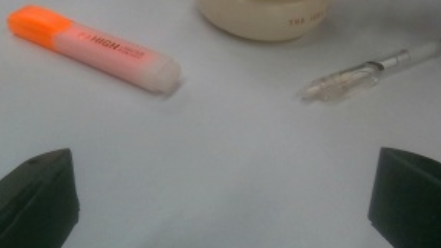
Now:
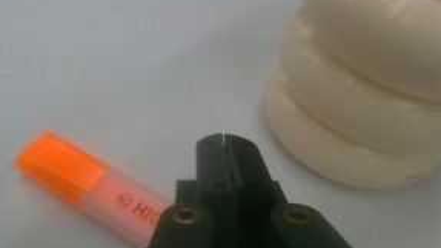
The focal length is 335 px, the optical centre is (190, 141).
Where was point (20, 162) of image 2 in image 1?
[9, 20]
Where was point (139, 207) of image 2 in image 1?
[94, 38]
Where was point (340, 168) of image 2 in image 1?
[244, 20]
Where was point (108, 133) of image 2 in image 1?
[76, 14]
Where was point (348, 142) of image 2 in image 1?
out of view
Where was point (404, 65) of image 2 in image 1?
out of view
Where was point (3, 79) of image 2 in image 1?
out of view
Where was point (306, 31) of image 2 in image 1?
out of view
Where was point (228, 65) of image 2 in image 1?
out of view
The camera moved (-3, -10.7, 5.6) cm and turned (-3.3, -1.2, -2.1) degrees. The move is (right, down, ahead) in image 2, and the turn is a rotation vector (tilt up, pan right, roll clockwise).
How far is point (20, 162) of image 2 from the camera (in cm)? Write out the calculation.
Match in image 1: (9, 20)
Lens distortion: small
Corrected for the turn = (9, 20) rotated by (3.3, 1.2, 2.1) degrees = (19, -7)
Disparity in y = -7 − 162 = -169 px
Pixels from centre = -7 − 141 = -148 px
Depth = (focal length × move down − pixels from centre × move ahead) / disparity = (335 × (-10.7) − (-148) × 5.6) / (-169) = (-3584.5 − (-828.8)) / (-169) = -2755.7 / (-169) = 16.3 cm
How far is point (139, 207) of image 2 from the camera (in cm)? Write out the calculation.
Match in image 1: (94, 38)
Lens distortion: small
Corrected for the turn = (94, 38) rotated by (3.3, 1.2, 2.1) degrees = (104, 14)
Disparity in y = 14 − 207 = -193 px
Pixels from centre = 14 − 141 = -127 px
Depth = (focal length × move down − pixels from centre × move ahead) / disparity = (335 × (-10.7) − (-127) × 5.6) / (-193) = (-3584.5 − (-711.2)) / (-193) = -2873.3 / (-193) = 14.9 cm
